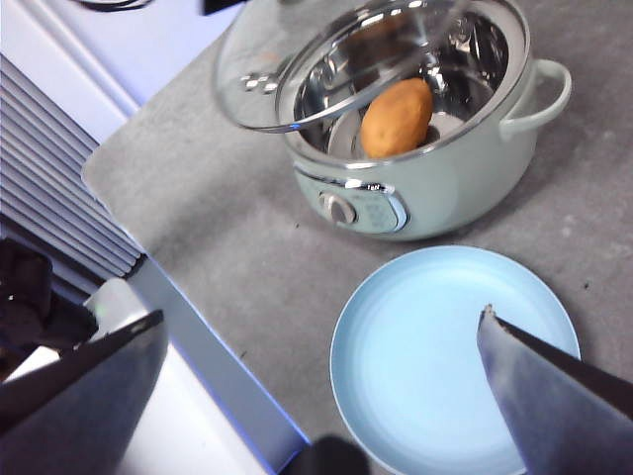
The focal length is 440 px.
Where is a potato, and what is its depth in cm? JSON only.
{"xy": [397, 118], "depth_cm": 42.3}
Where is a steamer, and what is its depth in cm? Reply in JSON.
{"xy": [435, 148], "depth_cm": 34.5}
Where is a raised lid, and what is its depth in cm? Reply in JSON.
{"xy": [326, 63], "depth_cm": 49.0}
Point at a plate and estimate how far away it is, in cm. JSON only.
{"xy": [453, 357], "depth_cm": 38.4}
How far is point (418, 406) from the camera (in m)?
0.375
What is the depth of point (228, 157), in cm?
65.6
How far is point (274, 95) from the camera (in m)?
0.463
